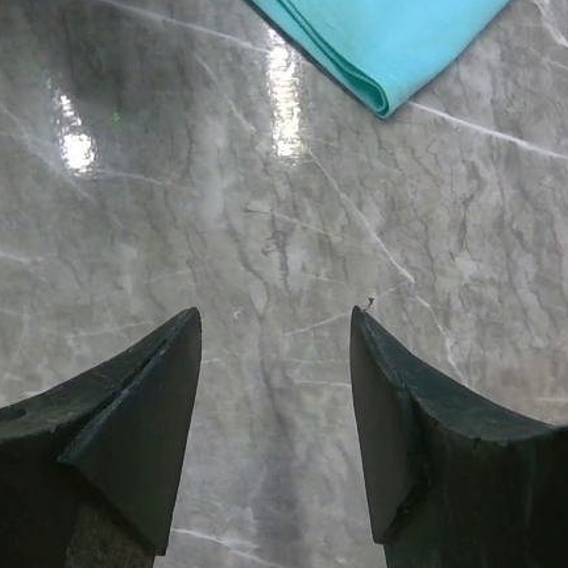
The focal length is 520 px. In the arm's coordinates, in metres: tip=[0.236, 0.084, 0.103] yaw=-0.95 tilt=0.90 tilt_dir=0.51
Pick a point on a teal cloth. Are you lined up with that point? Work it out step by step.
Teal cloth: pixel (384, 15)
Spot straight below the gripper: (253, 301)
Error right in the picture ≈ 0.063 m
Error up in the picture ≈ 0.138 m
Picture right, in the arm's axes = (cos(yaw), sin(yaw)) = (cos(-0.95), sin(-0.95)) = (0.582, -0.813)
Picture up, in the arm's axes = (-sin(yaw), cos(yaw)) = (0.813, 0.582)
Move = error right · picture right + error up · picture up = 0.063 · (0.582, -0.813) + 0.138 · (0.813, 0.582) = (0.149, 0.029) m
New position = tip + move = (0.236, 0.084) + (0.149, 0.029) = (0.385, 0.113) m
Distance to move = √(0.149² + 0.029²) = 0.152 m
Lined up (within 0.02 m)? 0.152 ≥ 0.02, so no
